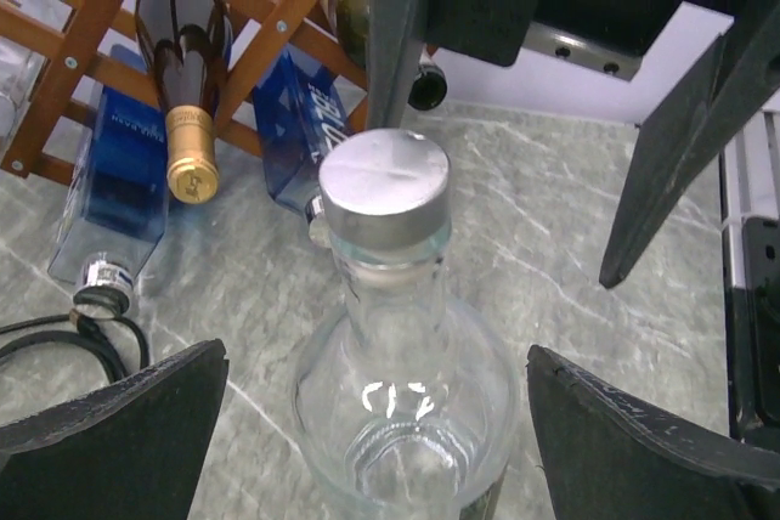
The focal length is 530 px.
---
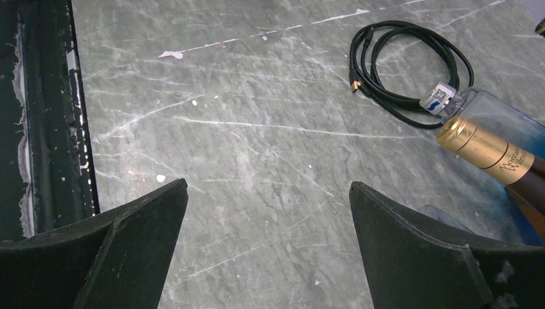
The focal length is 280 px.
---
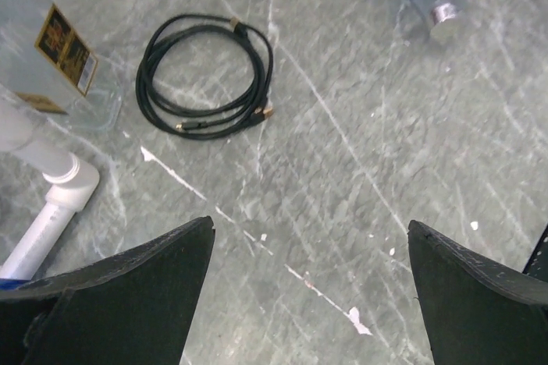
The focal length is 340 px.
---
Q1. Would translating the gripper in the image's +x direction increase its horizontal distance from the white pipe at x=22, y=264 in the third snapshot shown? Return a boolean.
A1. true

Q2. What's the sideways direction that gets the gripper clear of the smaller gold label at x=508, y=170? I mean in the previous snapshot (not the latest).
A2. left

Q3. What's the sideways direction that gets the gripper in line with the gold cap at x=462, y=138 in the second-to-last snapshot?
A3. right

